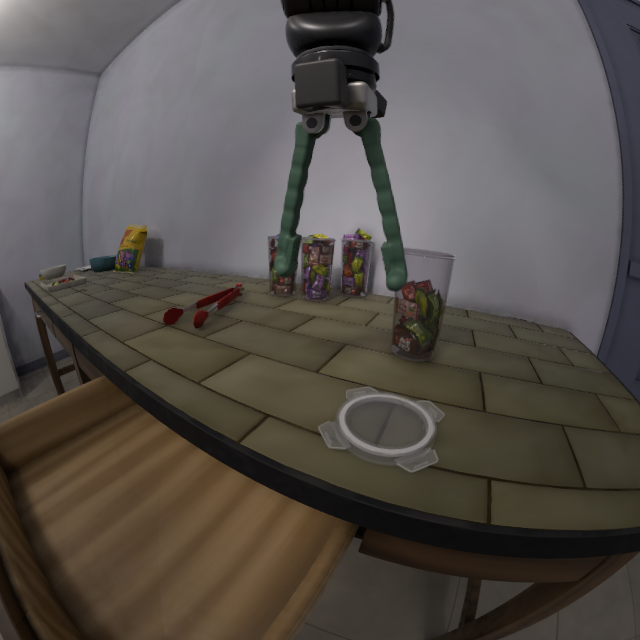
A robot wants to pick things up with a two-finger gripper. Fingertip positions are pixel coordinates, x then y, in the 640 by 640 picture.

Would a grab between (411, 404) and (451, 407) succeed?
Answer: No

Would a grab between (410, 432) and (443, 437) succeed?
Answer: Yes

